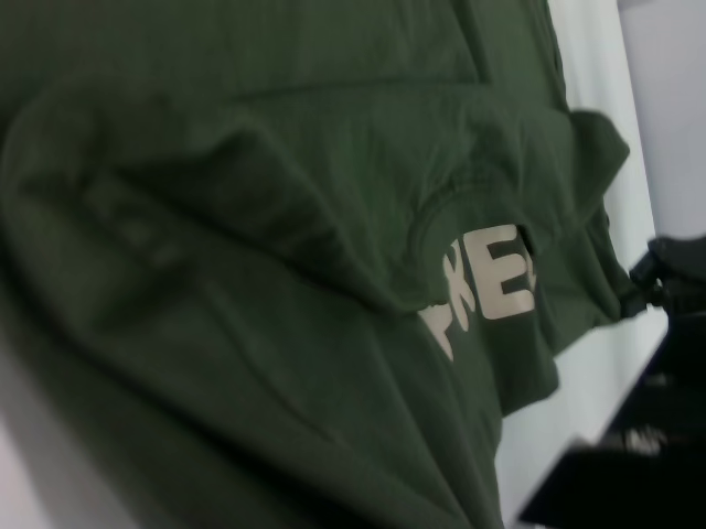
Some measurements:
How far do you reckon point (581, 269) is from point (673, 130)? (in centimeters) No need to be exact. That's roughly 40 cm.
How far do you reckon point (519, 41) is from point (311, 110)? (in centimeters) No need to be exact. That's roughly 28 cm.
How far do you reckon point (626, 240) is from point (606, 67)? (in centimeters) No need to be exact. That's roughly 19 cm.
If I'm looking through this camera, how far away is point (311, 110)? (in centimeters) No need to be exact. Roughly 27 cm.
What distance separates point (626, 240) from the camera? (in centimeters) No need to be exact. The camera is 69 cm from point (626, 240).
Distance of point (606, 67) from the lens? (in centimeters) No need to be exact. Roughly 73 cm from the viewpoint.
